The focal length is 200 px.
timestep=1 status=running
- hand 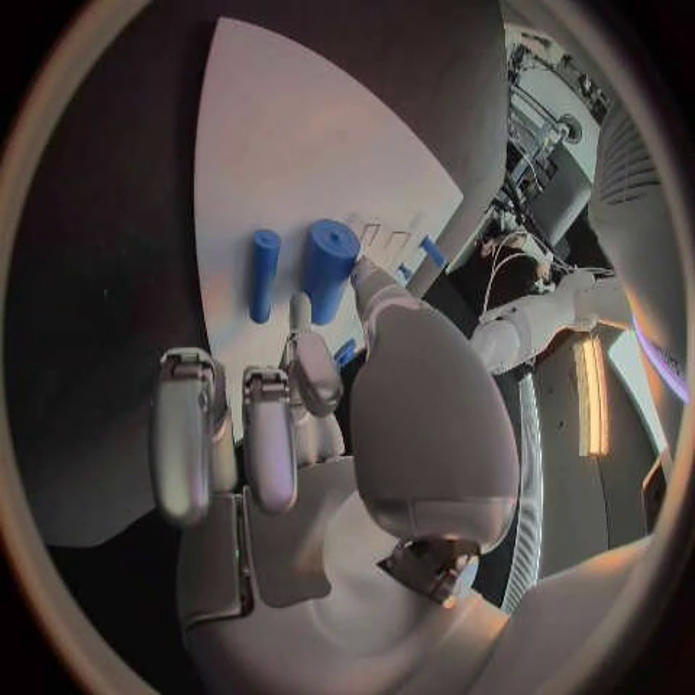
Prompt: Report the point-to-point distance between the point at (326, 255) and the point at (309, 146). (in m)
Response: 0.049 m

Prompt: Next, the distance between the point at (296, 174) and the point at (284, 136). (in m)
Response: 0.019 m

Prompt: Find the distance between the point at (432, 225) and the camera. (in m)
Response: 0.258 m

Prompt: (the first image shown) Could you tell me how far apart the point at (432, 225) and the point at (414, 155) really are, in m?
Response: 0.151 m

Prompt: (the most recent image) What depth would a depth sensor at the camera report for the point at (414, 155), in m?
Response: 0.129 m

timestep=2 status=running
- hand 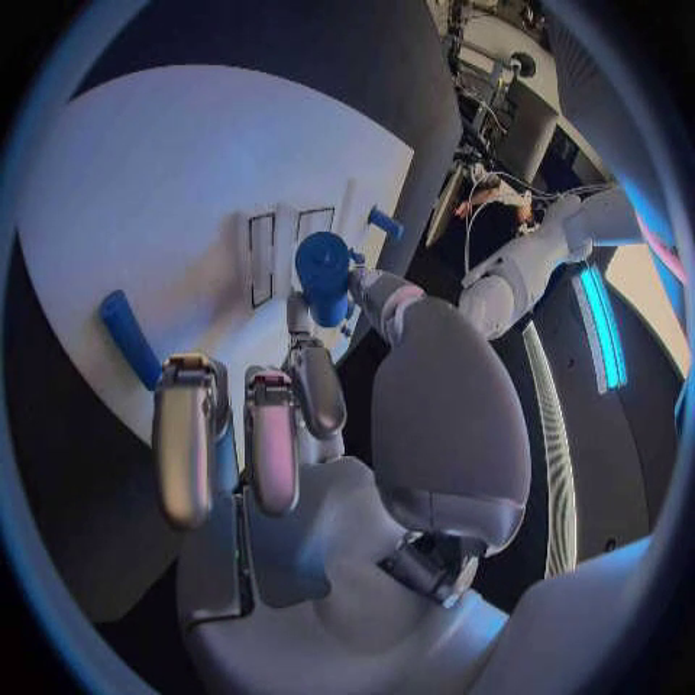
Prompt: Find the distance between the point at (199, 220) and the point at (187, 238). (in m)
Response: 0.010 m

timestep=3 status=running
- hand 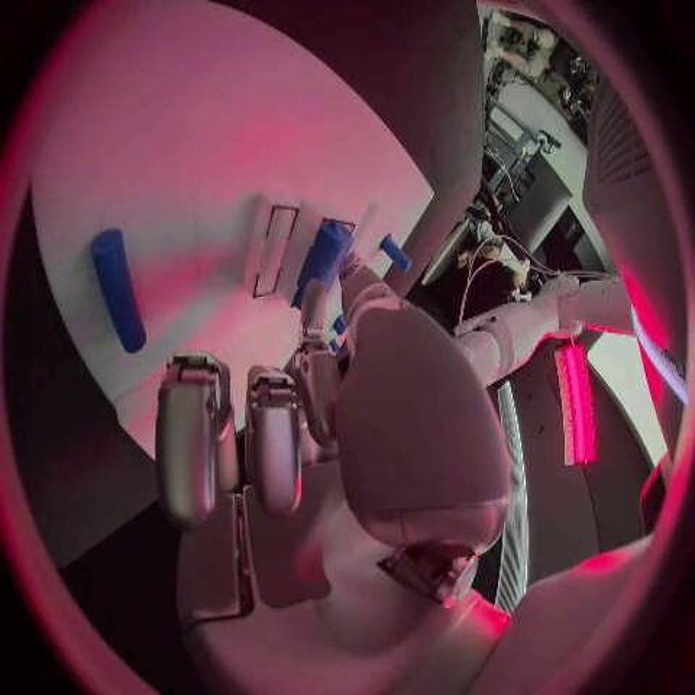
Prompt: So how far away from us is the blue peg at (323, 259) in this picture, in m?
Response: 0.128 m

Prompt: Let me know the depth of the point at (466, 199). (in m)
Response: 0.424 m

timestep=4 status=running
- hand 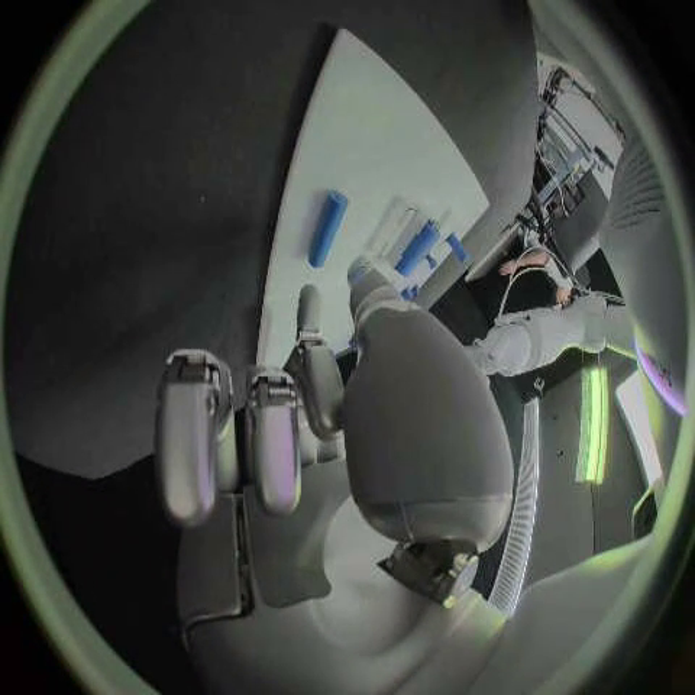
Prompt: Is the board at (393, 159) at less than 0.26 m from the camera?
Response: Yes

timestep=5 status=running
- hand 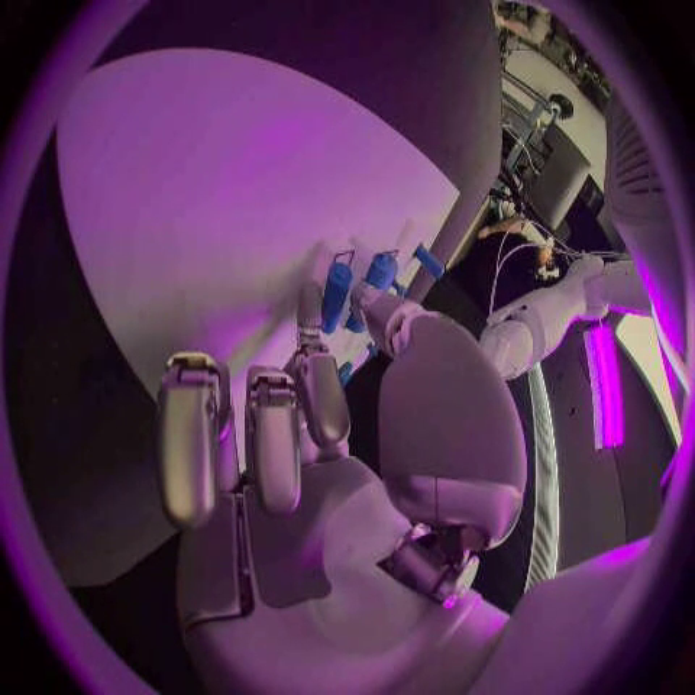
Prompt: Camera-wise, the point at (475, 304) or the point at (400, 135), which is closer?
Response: The point at (400, 135)

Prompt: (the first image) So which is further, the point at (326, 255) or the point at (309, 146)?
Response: The point at (326, 255)

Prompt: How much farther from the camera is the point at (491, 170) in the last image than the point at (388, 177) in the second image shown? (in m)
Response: 0.108 m

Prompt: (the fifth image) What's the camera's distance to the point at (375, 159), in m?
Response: 0.098 m

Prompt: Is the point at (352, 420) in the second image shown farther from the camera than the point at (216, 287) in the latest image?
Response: Yes

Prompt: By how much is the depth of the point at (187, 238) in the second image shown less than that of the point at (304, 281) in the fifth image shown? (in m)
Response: 0.048 m

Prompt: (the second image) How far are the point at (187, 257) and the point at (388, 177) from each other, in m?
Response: 0.240 m

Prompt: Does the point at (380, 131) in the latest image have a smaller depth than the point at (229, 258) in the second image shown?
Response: Yes

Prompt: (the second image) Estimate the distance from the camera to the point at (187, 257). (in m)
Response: 0.082 m

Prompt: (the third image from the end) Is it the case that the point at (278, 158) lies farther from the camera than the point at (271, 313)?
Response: No

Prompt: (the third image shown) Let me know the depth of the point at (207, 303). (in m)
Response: 0.107 m

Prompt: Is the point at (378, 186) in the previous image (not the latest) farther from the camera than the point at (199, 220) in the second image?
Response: Yes

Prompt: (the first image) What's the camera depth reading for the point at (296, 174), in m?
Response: 0.085 m

